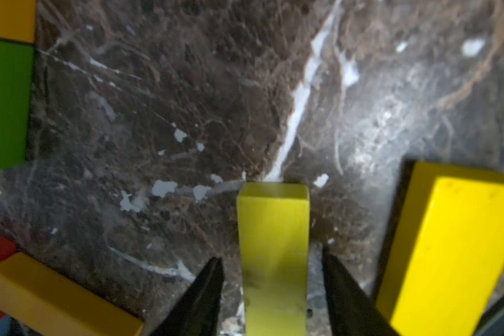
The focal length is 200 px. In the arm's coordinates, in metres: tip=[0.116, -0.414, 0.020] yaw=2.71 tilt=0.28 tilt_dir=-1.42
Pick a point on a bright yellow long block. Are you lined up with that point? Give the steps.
Bright yellow long block: pixel (449, 249)
Where the gripper would land: (270, 264)
Gap right in the image ~ 0.066 m
Gap up in the image ~ 0.023 m
Image right, in the arm's axes = (cos(yaw), sin(yaw)) = (cos(2.71), sin(2.71)) = (-0.908, 0.418)
Image up, in the arm's axes = (-sin(yaw), cos(yaw)) = (-0.418, -0.908)
Move = gap right * image right + gap up * image up = 0.066 * (-0.908, 0.418) + 0.023 * (-0.418, -0.908) = (-0.070, 0.007) m
New position = tip + move = (0.116, -0.414) + (-0.070, 0.007) = (0.046, -0.407) m
Length of the move = sqrt((-0.070)**2 + 0.007**2) = 0.070 m
Lined up (within 0.02 m)? 0.070 >= 0.02, so no
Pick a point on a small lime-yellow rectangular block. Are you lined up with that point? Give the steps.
Small lime-yellow rectangular block: pixel (272, 219)
Where the gripper would land: (270, 264)
Gap right in the image ~ 0.002 m
Gap up in the image ~ 0.029 m
Image right, in the arm's axes = (cos(yaw), sin(yaw)) = (cos(2.71), sin(2.71)) = (-0.908, 0.418)
Image up, in the arm's axes = (-sin(yaw), cos(yaw)) = (-0.418, -0.908)
Move = gap right * image right + gap up * image up = 0.002 * (-0.908, 0.418) + 0.029 * (-0.418, -0.908) = (-0.014, -0.025) m
New position = tip + move = (0.116, -0.414) + (-0.014, -0.025) = (0.102, -0.439) m
Length of the move = sqrt((-0.014)**2 + (-0.025)**2) = 0.029 m
Lined up (within 0.02 m)? 0.029 >= 0.02, so no
